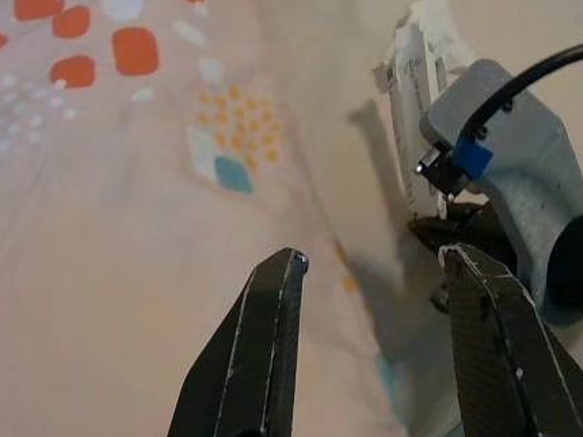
farther object (the point at (26, 261) | the point at (563, 415)) ... the point at (26, 261)
range to the point at (11, 113) ... 0.253 meters
deeper of the point at (315, 254) and the point at (414, 35) ... the point at (414, 35)
the point at (187, 215) depth value ... 0.234 meters
